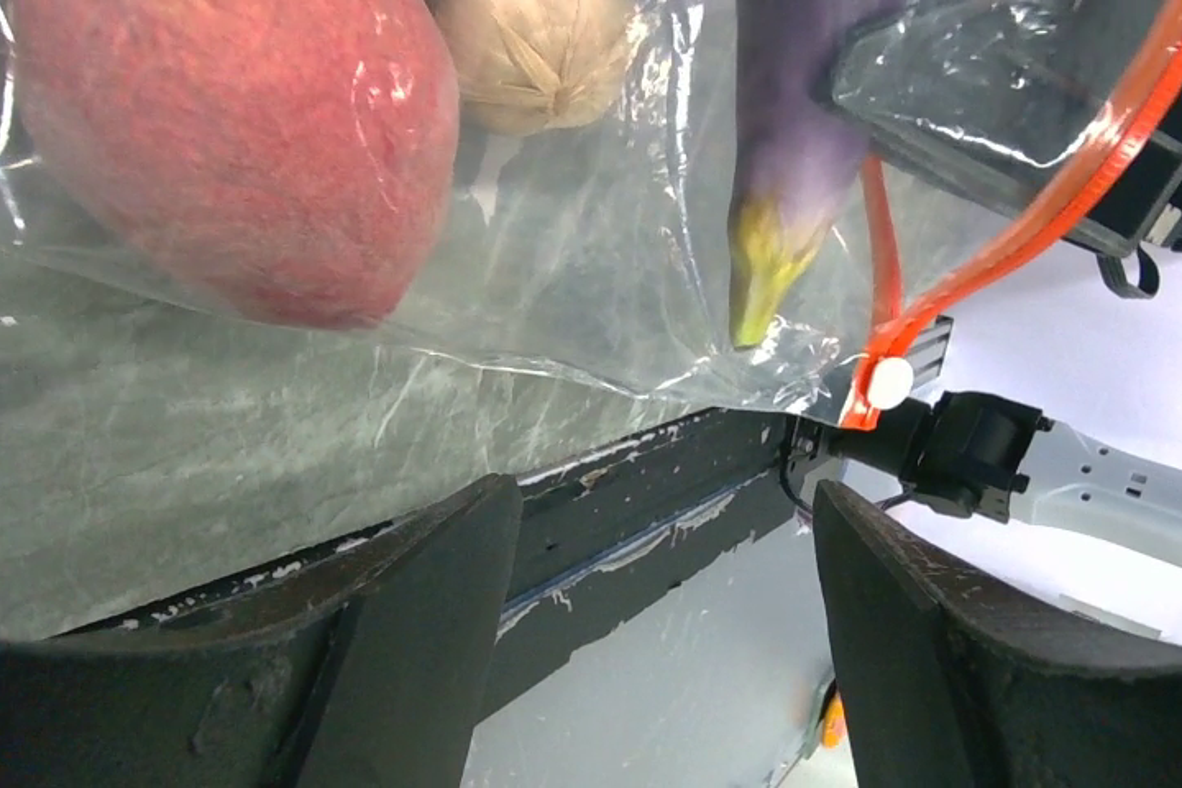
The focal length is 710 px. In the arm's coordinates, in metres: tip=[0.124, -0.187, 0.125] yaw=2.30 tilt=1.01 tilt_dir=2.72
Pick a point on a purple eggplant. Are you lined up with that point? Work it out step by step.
Purple eggplant: at (803, 148)
Spot straight below the gripper: (339, 334)
Error right in the image ≈ 0.044 m
Error up in the image ≈ 0.061 m
Image right, in the arm's axes = (cos(yaw), sin(yaw)) = (cos(2.30), sin(2.30)) = (-0.666, 0.746)
Image up, in the arm's axes = (-sin(yaw), cos(yaw)) = (-0.746, -0.666)
Move = error right × image right + error up × image up = 0.044 × (-0.666, 0.746) + 0.061 × (-0.746, -0.666) = (-0.075, -0.008) m
Goal = tip + move = (0.124, -0.187) + (-0.075, -0.008) = (0.049, -0.195) m
Length of the move = √((-0.075)² + (-0.008)²) = 0.075 m
Lined up (within 0.02 m)? 0.075 ≥ 0.02, so no
